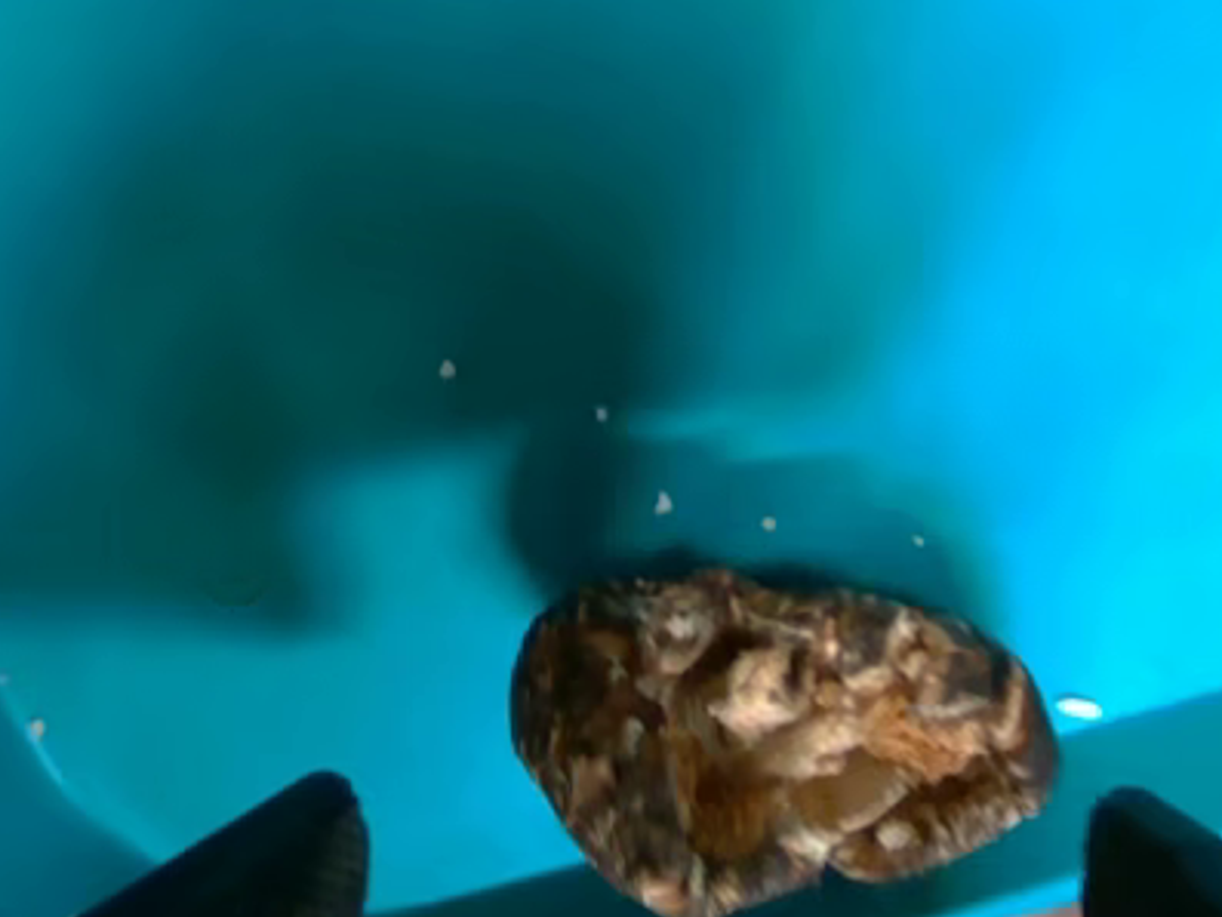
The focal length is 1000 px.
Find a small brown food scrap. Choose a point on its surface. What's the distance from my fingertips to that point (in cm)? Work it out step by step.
Where the fingertips would meet: at (720, 827), depth ~ 9.5 cm
Small brown food scrap: at (771, 733), depth ~ 9.8 cm
Ahead = object depth - fingertip depth = 9.8 - 9.5 = 0.3 cm
Right of the fingertips ~ 0.5 cm
Down from the fingertips ~ -0.8 cm
Total distance = sqrt(ahead**2 + right**2 + down**2) = sqrt(0.3**2 + 0.5**2 + (-0.8)**2) = 1.0 cm
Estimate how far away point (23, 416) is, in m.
0.10
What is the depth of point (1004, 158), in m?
0.10
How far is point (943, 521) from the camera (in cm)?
12.1
